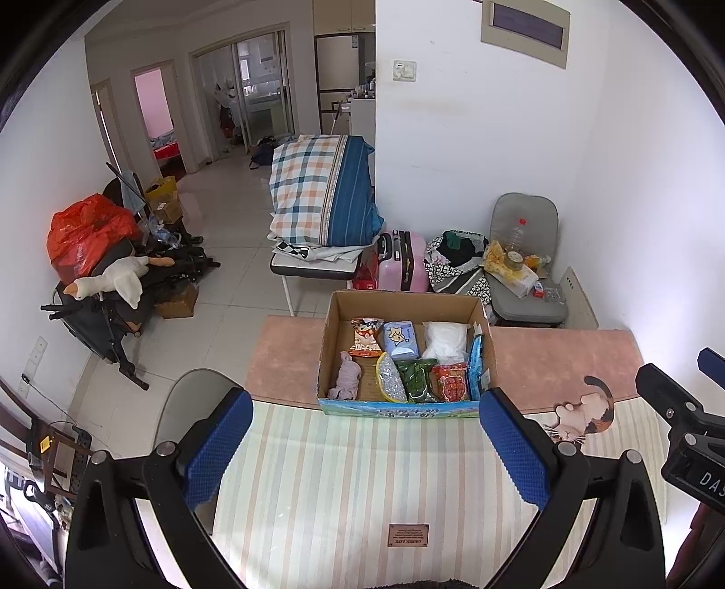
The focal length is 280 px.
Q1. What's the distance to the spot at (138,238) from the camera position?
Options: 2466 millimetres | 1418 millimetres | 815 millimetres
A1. 1418 millimetres

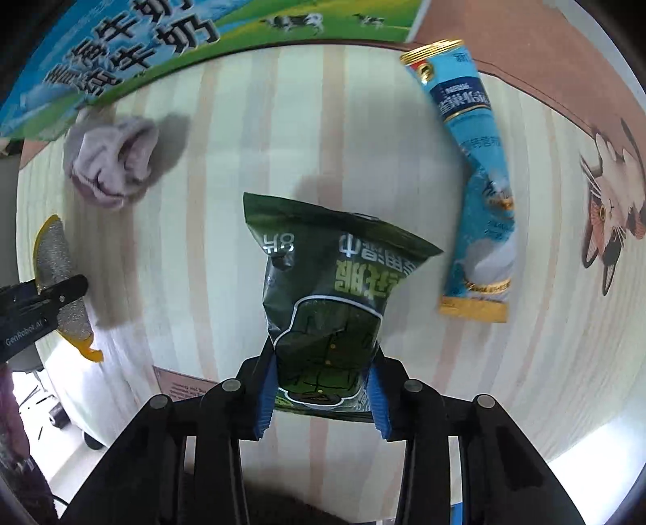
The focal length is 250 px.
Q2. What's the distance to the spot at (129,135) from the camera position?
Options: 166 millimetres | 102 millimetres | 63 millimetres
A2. 102 millimetres

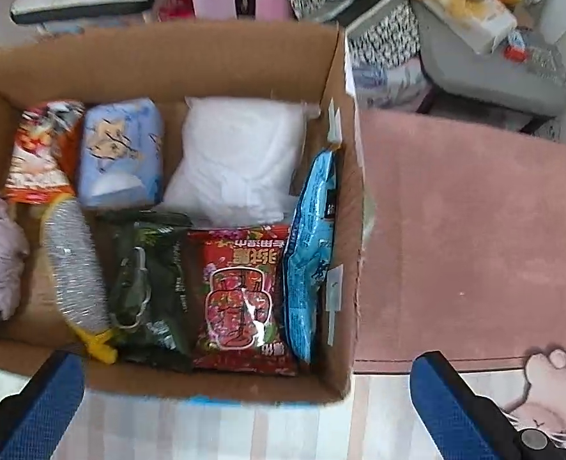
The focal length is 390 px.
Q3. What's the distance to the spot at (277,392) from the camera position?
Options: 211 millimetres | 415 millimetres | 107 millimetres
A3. 211 millimetres

